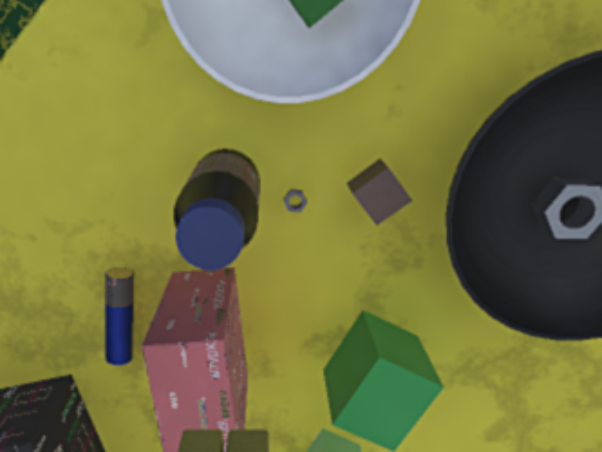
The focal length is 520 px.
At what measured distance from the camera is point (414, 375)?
30.7 cm

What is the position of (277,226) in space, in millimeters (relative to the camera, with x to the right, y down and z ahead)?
(-16, 1, 333)

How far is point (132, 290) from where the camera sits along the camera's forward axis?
33.0 cm

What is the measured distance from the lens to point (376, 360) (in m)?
0.303

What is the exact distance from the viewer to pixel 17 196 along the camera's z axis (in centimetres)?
31.6

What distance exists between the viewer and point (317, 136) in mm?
316

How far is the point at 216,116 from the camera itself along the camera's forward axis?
308 millimetres

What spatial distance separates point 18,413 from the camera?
0.326 m

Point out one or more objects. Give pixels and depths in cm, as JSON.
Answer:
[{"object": "bottle", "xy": [217, 210], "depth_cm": 22.3}, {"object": "nut", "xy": [299, 207], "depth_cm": 32.4}, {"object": "battery", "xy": [118, 315], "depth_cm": 32.7}, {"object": "box", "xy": [197, 358], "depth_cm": 25.7}, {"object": "bowl", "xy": [253, 11], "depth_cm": 28.8}, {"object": "cube", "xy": [378, 192], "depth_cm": 30.4}]

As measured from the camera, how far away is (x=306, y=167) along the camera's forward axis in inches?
12.67
